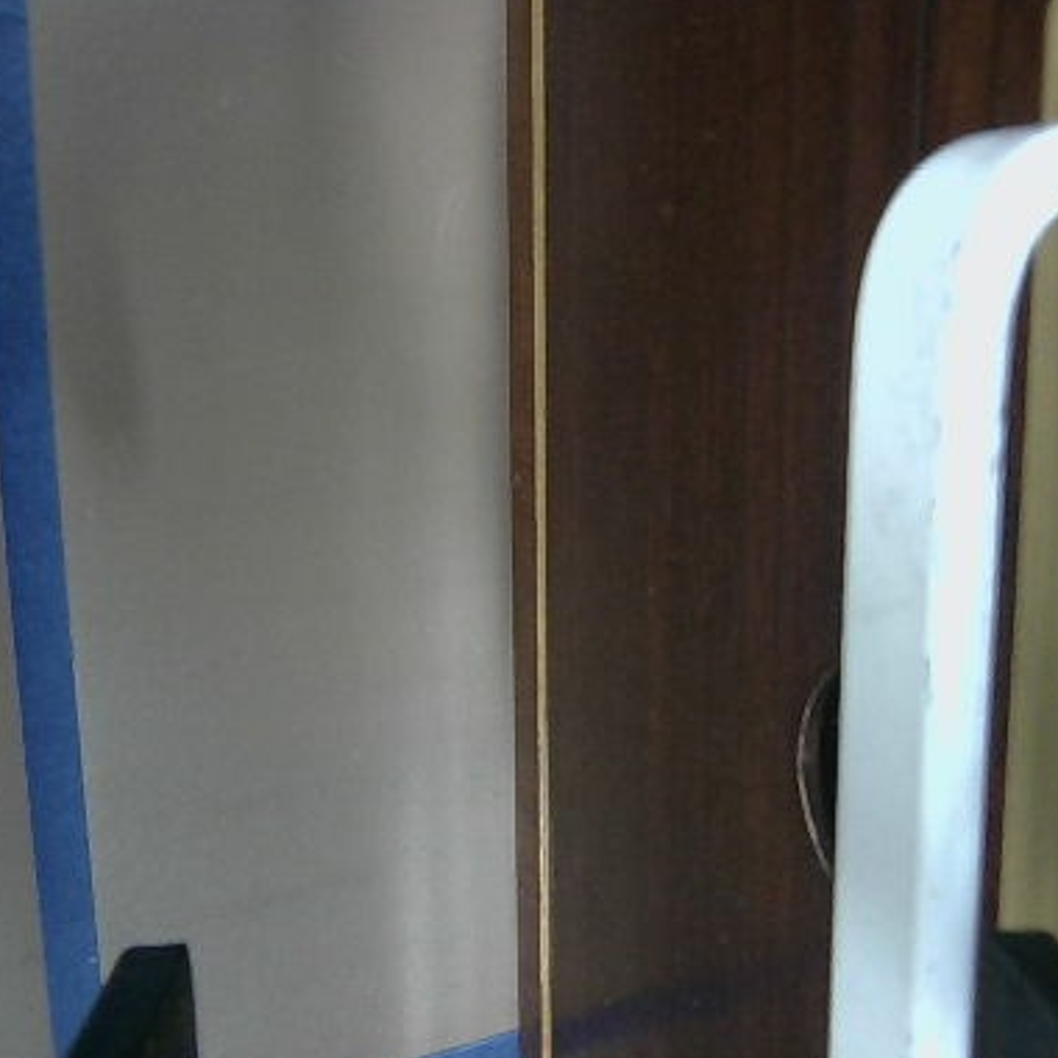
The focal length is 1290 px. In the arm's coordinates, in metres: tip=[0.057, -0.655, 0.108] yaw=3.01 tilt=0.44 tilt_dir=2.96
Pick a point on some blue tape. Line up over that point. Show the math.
Blue tape: pixel (65, 914)
Where the gripper would land: (305, 723)
Gap right in the image ≈ -0.048 m
Gap up in the image ≈ -0.031 m
Image right, in the arm's axes = (cos(yaw), sin(yaw)) = (cos(3.01), sin(3.01)) = (-0.991, 0.131)
Image up, in the arm's axes = (-sin(yaw), cos(yaw)) = (-0.131, -0.991)
Move = gap right × image right + gap up × image up = -0.048 × (-0.991, 0.131) + (-0.031) × (-0.131, -0.991) = (0.052, 0.024) m
Goal = tip + move = (0.057, -0.655) + (0.052, 0.024) = (0.109, -0.631) m
Length of the move = √(0.052² + 0.024²) = 0.057 m
Lined up already (within 0.02 m)? 0.057 ≥ 0.02, so no
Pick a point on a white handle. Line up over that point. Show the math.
White handle: pixel (961, 226)
Where the gripper would land: (305, 723)
Gap right in the image ≈ 0.012 m
Gap up in the image ≈ 0.086 m
Image right, in the arm's axes = (cos(yaw), sin(yaw)) = (cos(3.01), sin(3.01)) = (-0.991, 0.131)
Image up, in the arm's axes = (-sin(yaw), cos(yaw)) = (-0.131, -0.991)
Move = gap right × image right + gap up × image up = 0.012 × (-0.991, 0.131) + 0.086 × (-0.131, -0.991) = (-0.023, -0.084) m
Goal = tip + move = (0.057, -0.655) + (-0.023, -0.084) = (0.034, -0.739) m
Length of the move = √((-0.023)² + (-0.084)²) = 0.087 m
Lined up already (within 0.02 m)? 0.087 ≥ 0.02, so no
